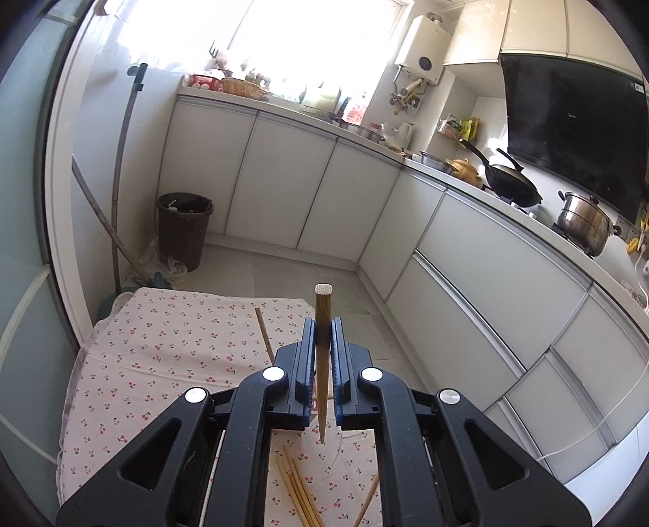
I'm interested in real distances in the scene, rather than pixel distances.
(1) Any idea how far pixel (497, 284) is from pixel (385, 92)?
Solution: roughly 153.3 centimeters
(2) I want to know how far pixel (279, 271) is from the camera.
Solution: It's about 130.5 centimeters away.
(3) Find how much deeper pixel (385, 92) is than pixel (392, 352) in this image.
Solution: It's 39.7 centimeters deeper.
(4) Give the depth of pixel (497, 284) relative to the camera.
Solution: 67.9 centimeters.
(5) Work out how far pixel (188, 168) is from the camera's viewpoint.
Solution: 98.5 centimeters or so.
